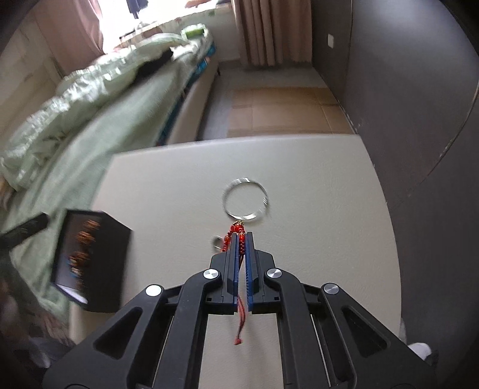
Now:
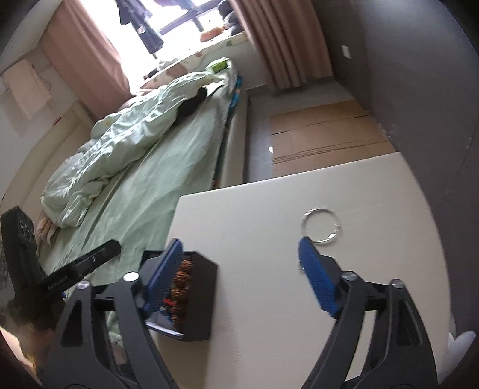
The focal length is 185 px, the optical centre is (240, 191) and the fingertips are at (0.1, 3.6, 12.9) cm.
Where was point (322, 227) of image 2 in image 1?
[247, 202]
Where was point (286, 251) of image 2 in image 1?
[202, 224]
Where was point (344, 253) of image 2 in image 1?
[269, 236]
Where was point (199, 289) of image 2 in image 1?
[104, 255]
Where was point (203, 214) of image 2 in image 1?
[129, 175]
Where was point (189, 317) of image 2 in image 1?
[91, 284]
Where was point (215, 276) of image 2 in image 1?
[127, 243]
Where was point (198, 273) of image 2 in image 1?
[103, 237]
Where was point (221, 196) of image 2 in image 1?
[150, 157]
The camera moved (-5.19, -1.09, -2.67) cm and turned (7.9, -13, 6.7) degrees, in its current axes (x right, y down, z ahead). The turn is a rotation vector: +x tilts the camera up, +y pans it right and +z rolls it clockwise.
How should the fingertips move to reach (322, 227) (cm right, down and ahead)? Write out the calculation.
Match in image 1: (247, 202)
Lens distortion: too large to triangulate
Depth by eye ≈ 22.7 cm
Right of the camera ≈ 11.0 cm
Down from the camera ≈ 4.8 cm
From the fingertips = (right, down, depth) − fingertips = (11.0, 4.8, 22.7) − (0.1, 3.6, 12.9) = (10.9, 1.2, 9.8) cm
Between the fingers? no
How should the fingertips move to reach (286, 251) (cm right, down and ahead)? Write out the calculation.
Match in image 1: (202, 224)
Lens distortion: too large to triangulate
Depth by eye ≈ 23.0 cm
Right of the camera ≈ 6.1 cm
Down from the camera ≈ 7.9 cm
From the fingertips = (right, down, depth) − fingertips = (6.1, 7.9, 23.0) − (0.1, 3.6, 12.9) = (6.0, 4.3, 10.1) cm
Between the fingers? no
